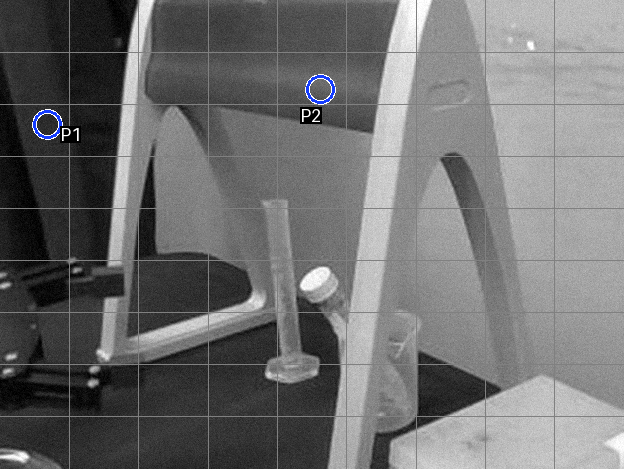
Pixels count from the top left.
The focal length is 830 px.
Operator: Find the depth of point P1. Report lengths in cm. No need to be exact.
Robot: 95 cm
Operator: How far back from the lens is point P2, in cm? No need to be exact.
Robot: 45 cm
